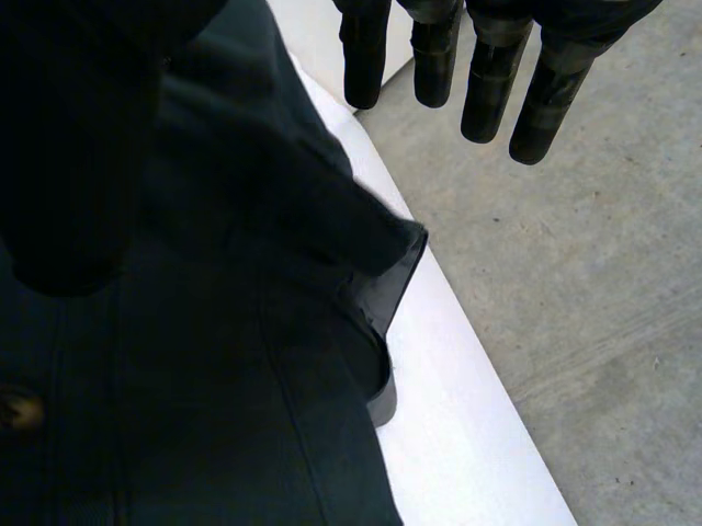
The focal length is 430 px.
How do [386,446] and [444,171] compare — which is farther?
[444,171]

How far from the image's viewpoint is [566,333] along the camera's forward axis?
1.601 feet

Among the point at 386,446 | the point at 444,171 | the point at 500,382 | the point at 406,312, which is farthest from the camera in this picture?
the point at 444,171

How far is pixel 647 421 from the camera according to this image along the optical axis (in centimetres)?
41.9

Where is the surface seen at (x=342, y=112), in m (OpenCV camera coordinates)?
(-0.008, -0.263, 0.770)

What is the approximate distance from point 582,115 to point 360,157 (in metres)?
0.31

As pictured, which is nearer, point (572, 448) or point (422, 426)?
point (422, 426)

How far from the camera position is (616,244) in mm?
482

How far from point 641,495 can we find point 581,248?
0.26 meters

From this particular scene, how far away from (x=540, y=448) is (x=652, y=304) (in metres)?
0.19

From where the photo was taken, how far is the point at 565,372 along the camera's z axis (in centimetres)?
47.8

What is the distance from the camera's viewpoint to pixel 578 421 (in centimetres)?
45.6

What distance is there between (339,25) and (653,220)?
55.7 cm

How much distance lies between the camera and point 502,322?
538 mm

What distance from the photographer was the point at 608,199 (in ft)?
1.65

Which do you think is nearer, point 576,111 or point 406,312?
point 406,312

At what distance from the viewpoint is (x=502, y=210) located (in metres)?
0.58

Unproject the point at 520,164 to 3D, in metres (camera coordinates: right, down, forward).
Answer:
(0.235, -0.129, 0.586)

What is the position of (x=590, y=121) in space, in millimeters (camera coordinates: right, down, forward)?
(308, -175, 542)

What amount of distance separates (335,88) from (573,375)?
597 millimetres

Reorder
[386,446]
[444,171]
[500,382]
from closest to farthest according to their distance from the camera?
[386,446] < [500,382] < [444,171]

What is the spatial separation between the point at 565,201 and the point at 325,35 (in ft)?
1.56

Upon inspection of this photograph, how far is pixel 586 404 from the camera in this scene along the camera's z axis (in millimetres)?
456
